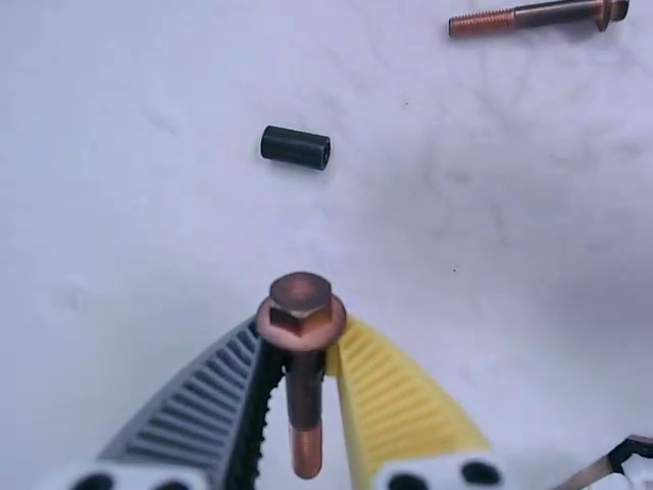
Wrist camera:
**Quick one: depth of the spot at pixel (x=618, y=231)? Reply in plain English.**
The estimated depth of the spot at pixel (x=618, y=231) from the camera is 8.8 in.

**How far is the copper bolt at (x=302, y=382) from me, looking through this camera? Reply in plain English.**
In this image, the depth of the copper bolt at (x=302, y=382) is roughly 4.5 in.

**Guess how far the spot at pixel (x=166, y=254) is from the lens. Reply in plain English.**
The image puts the spot at pixel (x=166, y=254) at a depth of 11.4 in.

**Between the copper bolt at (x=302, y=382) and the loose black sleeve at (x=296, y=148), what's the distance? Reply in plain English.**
The direct distance between the copper bolt at (x=302, y=382) and the loose black sleeve at (x=296, y=148) works out to 6.1 in.

